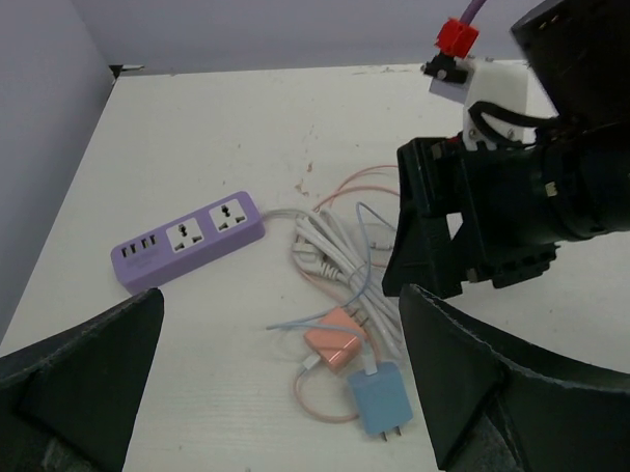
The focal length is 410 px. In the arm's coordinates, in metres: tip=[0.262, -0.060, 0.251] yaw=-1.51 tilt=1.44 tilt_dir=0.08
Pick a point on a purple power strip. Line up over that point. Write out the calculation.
Purple power strip: at (186, 240)
Where the gripper would land: (316, 411)
Offset right in the image ≈ -0.130 m
Offset up in the image ≈ 0.161 m
Image right, in the arm's axes = (cos(yaw), sin(yaw)) = (cos(-1.51), sin(-1.51)) = (0.061, -0.998)
Image up, in the arm's axes = (-sin(yaw), cos(yaw)) = (0.998, 0.061)
Move = offset right * image right + offset up * image up = -0.130 * (0.061, -0.998) + 0.161 * (0.998, 0.061) = (0.153, 0.140) m
Goal = tip + move = (0.262, -0.060) + (0.153, 0.140) = (0.415, 0.080) m
Distance to move = sqrt(0.153^2 + 0.140^2) = 0.207 m
Lined up before moving (within 0.02 m)? 0.207 >= 0.02, so no
